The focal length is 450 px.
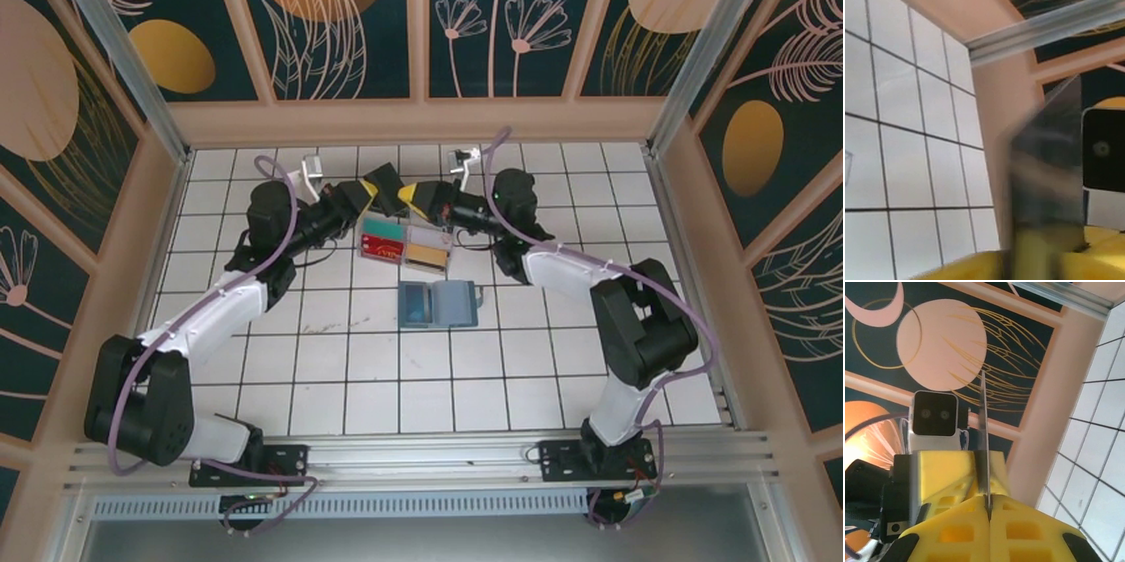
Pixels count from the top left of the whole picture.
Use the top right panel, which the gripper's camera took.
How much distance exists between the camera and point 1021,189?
9.0cm

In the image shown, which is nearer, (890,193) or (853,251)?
(853,251)

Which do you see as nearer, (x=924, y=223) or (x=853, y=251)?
(x=853, y=251)

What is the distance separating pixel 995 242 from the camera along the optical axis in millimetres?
740

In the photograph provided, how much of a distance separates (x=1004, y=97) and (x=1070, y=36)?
0.172m

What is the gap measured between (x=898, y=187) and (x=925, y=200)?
5.8 centimetres

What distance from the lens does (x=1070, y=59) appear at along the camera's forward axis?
829mm

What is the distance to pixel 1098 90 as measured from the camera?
0.799 meters

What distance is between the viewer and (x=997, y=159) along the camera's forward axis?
83.1 cm

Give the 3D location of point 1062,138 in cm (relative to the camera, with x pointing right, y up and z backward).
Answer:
(1.8, 0.0, -10.5)

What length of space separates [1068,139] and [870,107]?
0.433 metres

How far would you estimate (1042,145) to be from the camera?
0.096m

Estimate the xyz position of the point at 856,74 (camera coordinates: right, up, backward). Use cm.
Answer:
(-14.1, 7.3, -50.6)

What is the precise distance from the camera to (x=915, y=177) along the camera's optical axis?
0.567m

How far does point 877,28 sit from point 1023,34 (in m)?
0.360

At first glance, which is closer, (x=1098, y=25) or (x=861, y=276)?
(x=861, y=276)

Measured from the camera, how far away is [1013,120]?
33.67 inches
